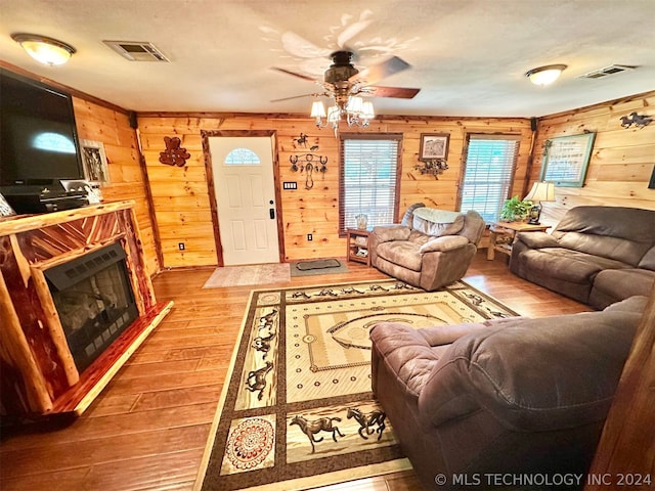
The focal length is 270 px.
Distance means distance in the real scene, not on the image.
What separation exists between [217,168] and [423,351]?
384 centimetres

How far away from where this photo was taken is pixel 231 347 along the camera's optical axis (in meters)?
2.32

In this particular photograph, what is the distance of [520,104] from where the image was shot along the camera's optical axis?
144 inches

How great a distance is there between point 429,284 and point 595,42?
244 centimetres

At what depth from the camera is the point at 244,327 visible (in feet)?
8.48

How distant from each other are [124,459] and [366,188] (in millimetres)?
4117

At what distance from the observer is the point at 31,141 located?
1780 mm

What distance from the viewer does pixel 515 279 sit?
3623mm

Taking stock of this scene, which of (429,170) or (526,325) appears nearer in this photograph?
(526,325)

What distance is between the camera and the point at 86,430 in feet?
5.23

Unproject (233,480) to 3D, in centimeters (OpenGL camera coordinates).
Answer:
(-46, -115, -131)

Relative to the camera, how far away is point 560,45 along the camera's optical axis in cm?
189

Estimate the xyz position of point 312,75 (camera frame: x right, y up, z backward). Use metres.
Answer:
(-0.13, 1.51, -2.36)

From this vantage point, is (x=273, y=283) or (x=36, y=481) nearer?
(x=36, y=481)

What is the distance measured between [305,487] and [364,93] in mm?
2641

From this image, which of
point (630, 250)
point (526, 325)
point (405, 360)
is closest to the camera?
point (526, 325)

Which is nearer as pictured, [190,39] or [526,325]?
[526,325]

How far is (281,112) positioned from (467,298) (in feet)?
11.6

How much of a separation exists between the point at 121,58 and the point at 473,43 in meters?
2.57

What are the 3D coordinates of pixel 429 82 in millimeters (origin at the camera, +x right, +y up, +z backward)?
(1021, 1636, -2672)

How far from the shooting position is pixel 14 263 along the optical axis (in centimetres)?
148

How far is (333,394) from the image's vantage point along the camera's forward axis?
1.80 meters

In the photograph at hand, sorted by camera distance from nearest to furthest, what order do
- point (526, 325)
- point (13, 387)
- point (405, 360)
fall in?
1. point (526, 325)
2. point (405, 360)
3. point (13, 387)
